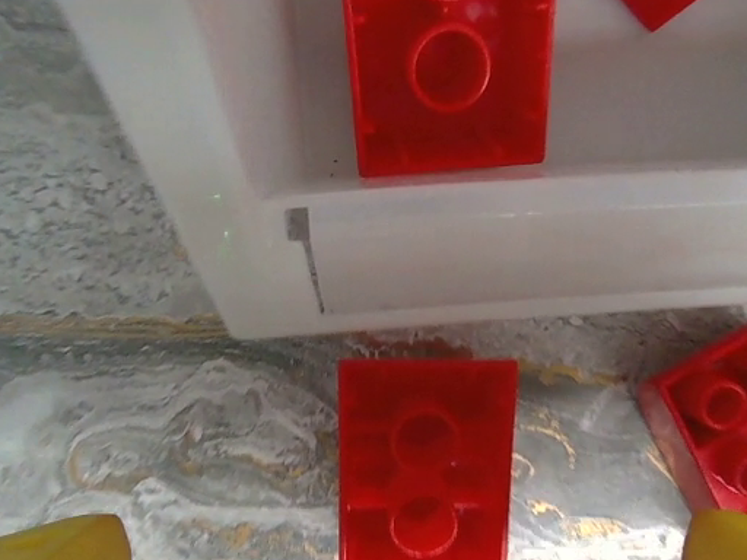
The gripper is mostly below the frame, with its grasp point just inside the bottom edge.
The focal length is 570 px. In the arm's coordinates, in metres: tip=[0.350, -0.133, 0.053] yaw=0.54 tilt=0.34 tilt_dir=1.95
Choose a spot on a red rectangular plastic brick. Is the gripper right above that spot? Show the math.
Red rectangular plastic brick: at (448, 54)
Going straight down, the gripper lands at: (399, 512)
Error right in the image ≈ 0.007 m
Error up in the image ≈ 0.080 m
Image right, in the arm's axes = (cos(yaw), sin(yaw)) = (cos(0.54), sin(0.54)) = (0.858, 0.514)
Image up, in the arm's axes = (-sin(yaw), cos(yaw)) = (-0.514, 0.858)
Move = error right × image right + error up × image up = 0.007 × (0.858, 0.514) + 0.080 × (-0.514, 0.858) = (-0.035, 0.072) m
New position = tip + move = (0.350, -0.133) + (-0.035, 0.072) = (0.315, -0.061) m
Length of the move = √((-0.035)² + 0.072²) = 0.080 m
Lined up (within 0.02 m)? 0.080 ≥ 0.02, so no
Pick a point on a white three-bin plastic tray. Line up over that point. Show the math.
White three-bin plastic tray: at (695, 184)
Going straight down, the gripper lands at: (399, 512)
Error right in the image ≈ 0.038 m
Error up in the image ≈ 0.057 m
Image right, in the arm's axes = (cos(yaw), sin(yaw)) = (cos(0.54), sin(0.54)) = (0.858, 0.514)
Image up, in the arm's axes = (-sin(yaw), cos(yaw)) = (-0.514, 0.858)
Move = error right × image right + error up × image up = 0.038 × (0.858, 0.514) + 0.057 × (-0.514, 0.858) = (0.003, 0.068) m
New position = tip + move = (0.350, -0.133) + (0.003, 0.068) = (0.353, -0.065) m
Length of the move = √(0.003² + 0.068²) = 0.068 m
Lined up to begin with (within 0.02 m)? 0.068 ≥ 0.02, so no
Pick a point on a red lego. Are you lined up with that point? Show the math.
Red lego: at (425, 425)
Going straight down, the gripper lands at: (399, 512)
Error right in the image ≈ 0.005 m
Error up in the image ≈ 0.017 m
Image right, in the arm's axes = (cos(yaw), sin(yaw)) = (cos(0.54), sin(0.54)) = (0.858, 0.514)
Image up, in the arm's axes = (-sin(yaw), cos(yaw)) = (-0.514, 0.858)
Move = error right × image right + error up × image up = 0.005 × (0.858, 0.514) + 0.017 × (-0.514, 0.858) = (-0.004, 0.017) m
New position = tip + move = (0.350, -0.133) + (-0.004, 0.017) = (0.346, -0.116) m
Length of the move = √((-0.004)² + 0.017²) = 0.017 m
Lined up (within 0.02 m)? 0.017 < 0.02, so yes
